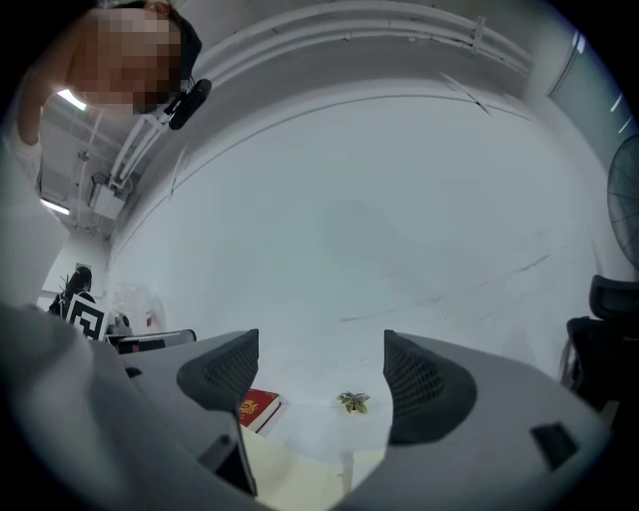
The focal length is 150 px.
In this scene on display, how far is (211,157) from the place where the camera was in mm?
835

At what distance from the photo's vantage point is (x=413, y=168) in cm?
47.9

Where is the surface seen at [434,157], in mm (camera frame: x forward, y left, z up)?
(464, -476, 411)

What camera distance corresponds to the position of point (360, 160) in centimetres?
54.1

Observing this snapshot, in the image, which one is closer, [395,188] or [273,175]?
[395,188]

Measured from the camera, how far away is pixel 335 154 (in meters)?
0.576

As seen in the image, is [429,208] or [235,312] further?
[235,312]

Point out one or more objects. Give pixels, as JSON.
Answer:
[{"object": "red book", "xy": [259, 407]}]

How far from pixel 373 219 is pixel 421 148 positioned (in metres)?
0.423

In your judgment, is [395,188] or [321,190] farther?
[321,190]

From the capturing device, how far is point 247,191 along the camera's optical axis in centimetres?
65.4

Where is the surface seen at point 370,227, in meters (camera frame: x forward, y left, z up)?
(0.475, -0.169, 0.097)

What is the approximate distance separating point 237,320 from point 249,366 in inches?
22.06

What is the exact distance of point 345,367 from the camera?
0.397m

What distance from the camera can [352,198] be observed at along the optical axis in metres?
0.513

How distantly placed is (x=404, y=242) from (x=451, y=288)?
209 millimetres

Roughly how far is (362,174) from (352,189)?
0.081 m

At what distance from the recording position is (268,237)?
0.564 meters
